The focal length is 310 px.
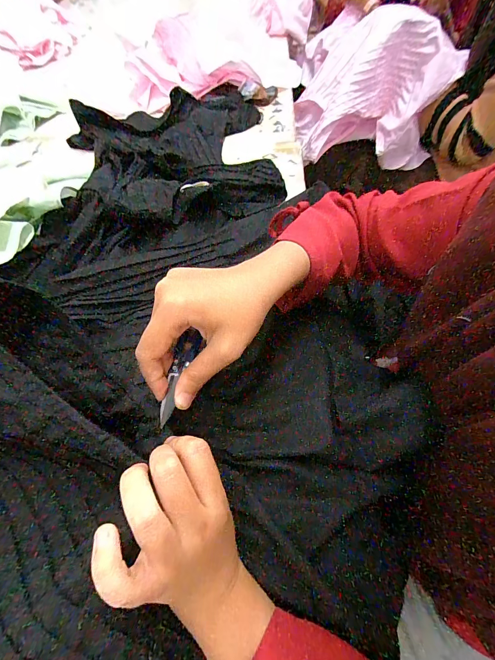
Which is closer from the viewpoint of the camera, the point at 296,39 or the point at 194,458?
the point at 194,458

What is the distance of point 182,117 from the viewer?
0.72 m

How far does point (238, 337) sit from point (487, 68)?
0.85 meters

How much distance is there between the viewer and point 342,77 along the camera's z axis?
2.635 feet

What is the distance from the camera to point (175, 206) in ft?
1.59

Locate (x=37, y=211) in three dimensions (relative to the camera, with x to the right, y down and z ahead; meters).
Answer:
(-0.295, -0.164, 0.461)

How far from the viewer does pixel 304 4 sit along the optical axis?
1.12m

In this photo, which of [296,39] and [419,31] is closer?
[419,31]

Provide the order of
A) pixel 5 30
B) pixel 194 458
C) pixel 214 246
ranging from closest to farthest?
pixel 194 458 → pixel 214 246 → pixel 5 30

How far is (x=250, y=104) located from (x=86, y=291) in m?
0.62

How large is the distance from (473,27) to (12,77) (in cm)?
130.5

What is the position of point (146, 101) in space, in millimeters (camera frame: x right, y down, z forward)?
(-245, -554, 800)

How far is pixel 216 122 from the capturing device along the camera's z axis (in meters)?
0.70

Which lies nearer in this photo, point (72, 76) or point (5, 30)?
point (5, 30)

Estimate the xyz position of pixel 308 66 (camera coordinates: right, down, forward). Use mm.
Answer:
(225, -950, 1168)

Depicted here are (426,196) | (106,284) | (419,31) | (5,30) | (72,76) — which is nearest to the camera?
(426,196)

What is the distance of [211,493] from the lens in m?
0.18

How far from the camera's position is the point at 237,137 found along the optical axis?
0.70m

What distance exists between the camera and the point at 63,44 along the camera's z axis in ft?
3.77

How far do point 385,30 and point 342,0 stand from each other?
57.5cm

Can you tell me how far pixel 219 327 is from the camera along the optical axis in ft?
0.69

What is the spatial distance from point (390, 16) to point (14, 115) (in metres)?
0.89

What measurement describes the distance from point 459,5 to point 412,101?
9.06 inches
